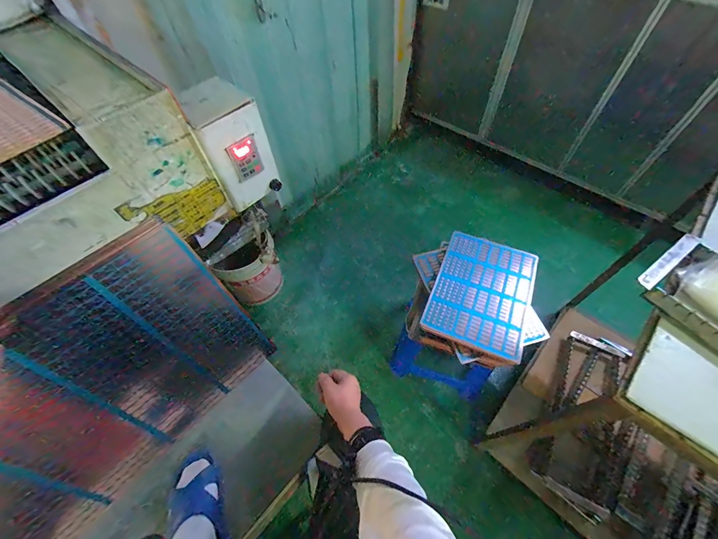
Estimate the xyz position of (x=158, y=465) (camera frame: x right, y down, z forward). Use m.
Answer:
(-0.464, 0.452, 0.710)

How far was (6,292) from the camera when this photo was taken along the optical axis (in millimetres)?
486

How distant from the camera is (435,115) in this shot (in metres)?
1.835

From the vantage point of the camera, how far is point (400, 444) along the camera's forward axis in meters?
1.164

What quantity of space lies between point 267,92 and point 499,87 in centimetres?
116.6

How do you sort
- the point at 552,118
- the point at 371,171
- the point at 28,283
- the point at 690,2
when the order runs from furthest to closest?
the point at 371,171, the point at 552,118, the point at 690,2, the point at 28,283

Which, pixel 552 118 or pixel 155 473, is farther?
pixel 552 118

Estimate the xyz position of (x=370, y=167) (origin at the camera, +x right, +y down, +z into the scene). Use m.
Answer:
(0.071, -0.615, 1.856)

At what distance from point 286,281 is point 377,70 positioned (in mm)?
1152

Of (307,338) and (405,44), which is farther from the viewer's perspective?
(405,44)

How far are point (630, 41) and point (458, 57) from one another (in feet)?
2.360

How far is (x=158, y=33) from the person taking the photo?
30.70 inches

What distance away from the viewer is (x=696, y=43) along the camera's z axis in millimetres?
1098

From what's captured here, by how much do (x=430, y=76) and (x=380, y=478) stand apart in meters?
1.913

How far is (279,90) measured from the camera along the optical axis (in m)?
1.226

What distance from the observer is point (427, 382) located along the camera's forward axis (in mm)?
1235

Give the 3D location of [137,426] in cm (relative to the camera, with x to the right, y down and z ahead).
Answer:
(-48.5, 34.3, 67.3)

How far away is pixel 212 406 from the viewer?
2.516ft

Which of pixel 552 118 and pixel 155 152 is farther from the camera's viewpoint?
pixel 552 118

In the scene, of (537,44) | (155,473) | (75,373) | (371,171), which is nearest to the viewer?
(75,373)

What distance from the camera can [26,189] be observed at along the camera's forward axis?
52.3 cm

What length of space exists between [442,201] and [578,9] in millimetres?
966

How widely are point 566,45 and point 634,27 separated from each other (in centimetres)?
21.8
